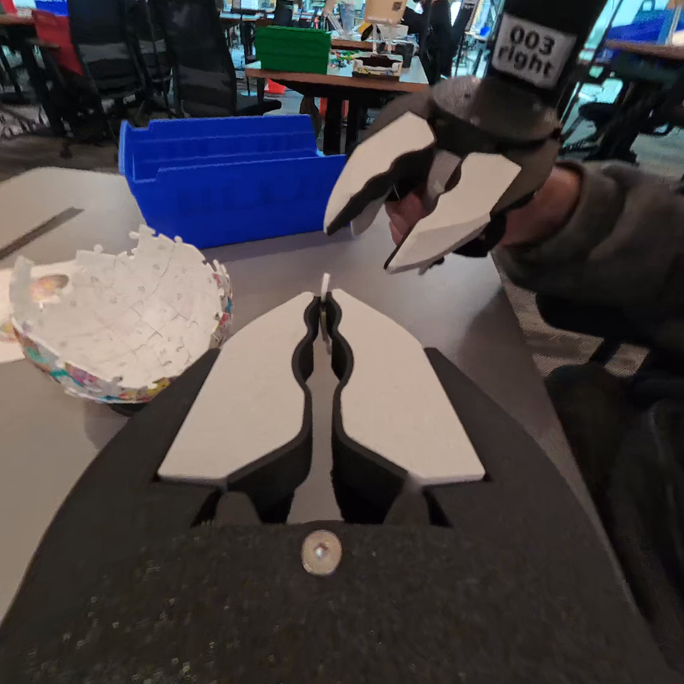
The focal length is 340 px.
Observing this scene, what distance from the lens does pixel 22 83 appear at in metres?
3.59

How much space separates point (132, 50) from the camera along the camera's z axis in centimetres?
217.2

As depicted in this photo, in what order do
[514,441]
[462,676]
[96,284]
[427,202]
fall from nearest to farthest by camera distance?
[462,676]
[514,441]
[427,202]
[96,284]

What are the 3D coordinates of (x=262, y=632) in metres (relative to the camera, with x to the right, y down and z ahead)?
(-0.010, 0.036, 0.044)

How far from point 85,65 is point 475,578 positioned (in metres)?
3.09

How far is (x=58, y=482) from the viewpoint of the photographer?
0.694ft

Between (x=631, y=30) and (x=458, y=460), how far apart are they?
3.24 metres

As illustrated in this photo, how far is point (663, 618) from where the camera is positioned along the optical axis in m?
0.21

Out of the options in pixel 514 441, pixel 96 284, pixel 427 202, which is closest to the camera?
pixel 514 441

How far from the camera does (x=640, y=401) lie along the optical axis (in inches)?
13.61

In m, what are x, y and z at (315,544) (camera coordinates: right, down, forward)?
(-0.004, 0.030, 0.053)

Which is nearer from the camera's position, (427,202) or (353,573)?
(353,573)

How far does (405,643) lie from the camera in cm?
4.4

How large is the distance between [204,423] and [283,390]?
0.02 m

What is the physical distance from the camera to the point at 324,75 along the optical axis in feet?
4.14

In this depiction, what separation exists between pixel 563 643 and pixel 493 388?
26.9 centimetres

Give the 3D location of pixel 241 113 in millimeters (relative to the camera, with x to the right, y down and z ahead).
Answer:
(-578, -1314, 1801)

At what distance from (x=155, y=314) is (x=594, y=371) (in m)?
0.44

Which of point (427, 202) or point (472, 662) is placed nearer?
point (472, 662)

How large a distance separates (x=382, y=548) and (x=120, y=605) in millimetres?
36

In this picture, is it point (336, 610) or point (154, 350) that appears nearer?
point (336, 610)

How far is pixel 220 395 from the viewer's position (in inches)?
3.16

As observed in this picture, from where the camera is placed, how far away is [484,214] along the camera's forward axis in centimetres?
15.8
